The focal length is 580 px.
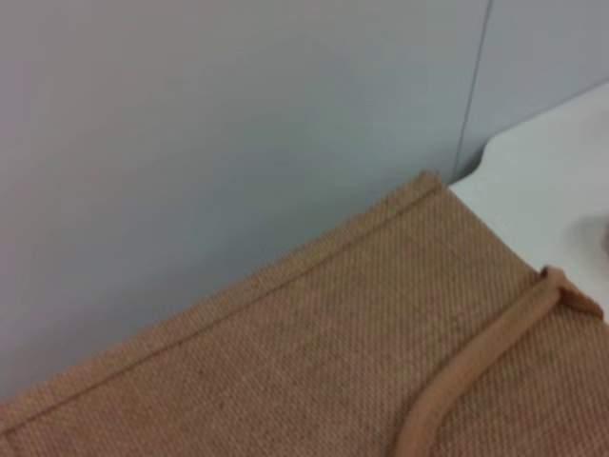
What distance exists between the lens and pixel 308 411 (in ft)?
0.822

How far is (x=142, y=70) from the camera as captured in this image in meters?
0.245

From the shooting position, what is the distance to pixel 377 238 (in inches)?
12.07

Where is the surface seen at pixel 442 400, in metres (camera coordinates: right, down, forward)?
(0.062, 0.073, 0.252)

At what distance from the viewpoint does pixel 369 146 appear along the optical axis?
35.8 cm

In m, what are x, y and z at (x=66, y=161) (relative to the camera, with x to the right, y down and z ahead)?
(-0.097, -0.029, 0.245)

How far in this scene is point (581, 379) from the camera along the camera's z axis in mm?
265

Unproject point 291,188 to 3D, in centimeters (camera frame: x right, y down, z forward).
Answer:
(-0.4, -2.5, 33.6)

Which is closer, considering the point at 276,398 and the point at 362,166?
the point at 276,398

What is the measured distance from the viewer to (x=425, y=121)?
380 mm

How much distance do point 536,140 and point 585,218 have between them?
92 millimetres

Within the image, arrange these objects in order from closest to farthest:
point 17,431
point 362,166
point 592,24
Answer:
1. point 17,431
2. point 362,166
3. point 592,24

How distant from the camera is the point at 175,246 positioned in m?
0.304

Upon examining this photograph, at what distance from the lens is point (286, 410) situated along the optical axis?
25.1cm

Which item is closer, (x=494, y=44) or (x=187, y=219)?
(x=187, y=219)

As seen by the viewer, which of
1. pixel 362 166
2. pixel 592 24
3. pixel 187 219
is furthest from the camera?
pixel 592 24

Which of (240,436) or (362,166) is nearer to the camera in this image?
(240,436)

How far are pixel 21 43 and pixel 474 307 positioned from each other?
0.229 metres

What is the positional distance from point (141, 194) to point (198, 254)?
0.181ft

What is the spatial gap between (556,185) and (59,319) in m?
0.315

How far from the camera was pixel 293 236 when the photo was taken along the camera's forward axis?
35.6 centimetres

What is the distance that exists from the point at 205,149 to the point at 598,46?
0.355 meters

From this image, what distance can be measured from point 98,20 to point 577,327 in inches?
10.01
